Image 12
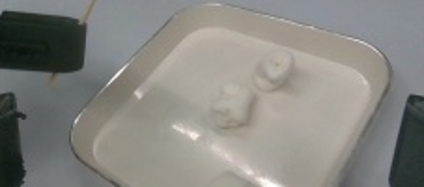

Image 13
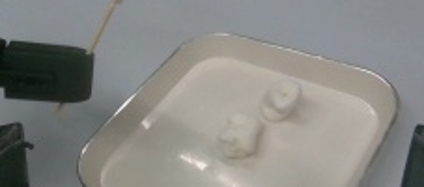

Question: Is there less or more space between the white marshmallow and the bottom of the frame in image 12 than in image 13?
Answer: more

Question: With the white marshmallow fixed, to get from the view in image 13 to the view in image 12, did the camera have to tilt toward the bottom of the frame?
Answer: yes

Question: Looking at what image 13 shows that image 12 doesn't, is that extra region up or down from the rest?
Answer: up

